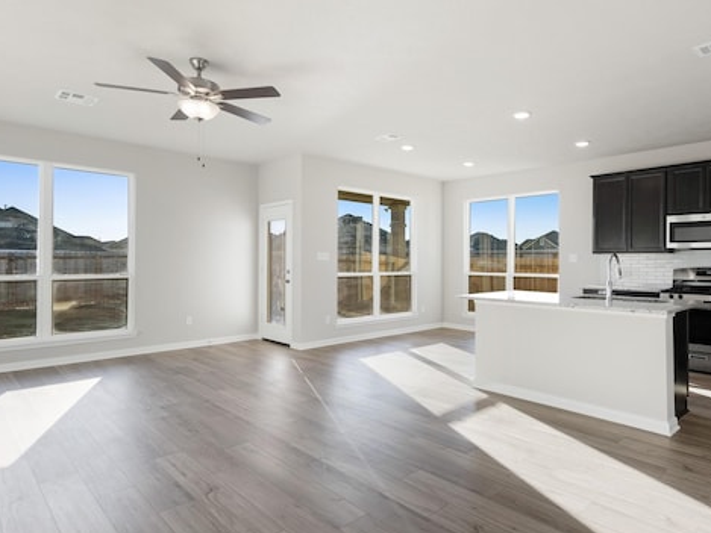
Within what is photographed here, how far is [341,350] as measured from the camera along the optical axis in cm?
642

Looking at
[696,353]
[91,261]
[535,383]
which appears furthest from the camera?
[91,261]

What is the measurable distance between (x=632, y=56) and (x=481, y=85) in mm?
1153

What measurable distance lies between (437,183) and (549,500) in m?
6.75

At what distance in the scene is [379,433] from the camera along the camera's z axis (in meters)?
3.41

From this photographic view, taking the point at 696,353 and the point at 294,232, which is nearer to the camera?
the point at 696,353

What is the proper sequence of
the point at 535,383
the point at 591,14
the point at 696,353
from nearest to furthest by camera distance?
the point at 591,14, the point at 535,383, the point at 696,353

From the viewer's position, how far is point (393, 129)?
5294 mm

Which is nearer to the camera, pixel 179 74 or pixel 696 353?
pixel 179 74

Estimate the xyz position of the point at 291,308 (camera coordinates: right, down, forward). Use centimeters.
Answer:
(-88, 59, 678)

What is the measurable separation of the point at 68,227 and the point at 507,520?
19.4ft

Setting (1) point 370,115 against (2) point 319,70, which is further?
(1) point 370,115

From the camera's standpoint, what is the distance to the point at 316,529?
7.39 feet

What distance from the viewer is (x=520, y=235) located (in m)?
7.57

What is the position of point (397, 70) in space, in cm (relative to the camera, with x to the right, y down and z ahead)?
(34, -154, 363)

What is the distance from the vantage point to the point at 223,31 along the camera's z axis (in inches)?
122

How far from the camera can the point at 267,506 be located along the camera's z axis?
247 centimetres

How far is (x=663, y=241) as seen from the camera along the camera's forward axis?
18.1 feet

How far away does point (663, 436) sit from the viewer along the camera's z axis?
10.6ft

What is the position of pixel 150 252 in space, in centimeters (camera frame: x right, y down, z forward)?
(-271, -20, 653)

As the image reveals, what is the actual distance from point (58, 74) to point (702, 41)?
190 inches

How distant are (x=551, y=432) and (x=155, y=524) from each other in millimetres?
2582

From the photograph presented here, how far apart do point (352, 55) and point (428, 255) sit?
17.6 ft
